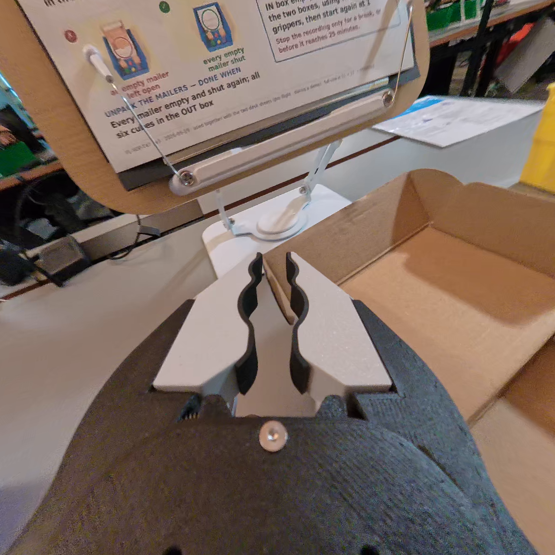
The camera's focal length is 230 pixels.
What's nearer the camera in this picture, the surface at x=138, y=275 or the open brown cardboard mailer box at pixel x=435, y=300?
The open brown cardboard mailer box at pixel x=435, y=300

